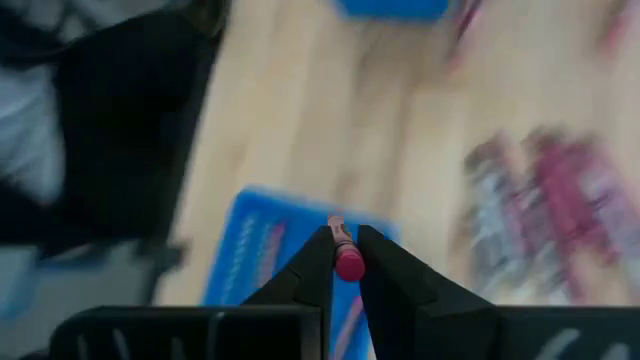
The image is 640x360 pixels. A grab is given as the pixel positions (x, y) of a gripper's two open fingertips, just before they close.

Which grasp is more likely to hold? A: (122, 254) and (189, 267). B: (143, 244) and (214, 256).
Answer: A

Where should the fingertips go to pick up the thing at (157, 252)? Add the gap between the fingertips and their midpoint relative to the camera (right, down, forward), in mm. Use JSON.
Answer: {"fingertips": [[123, 255], [187, 258]], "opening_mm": 74, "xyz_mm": [-154, 70, 302]}

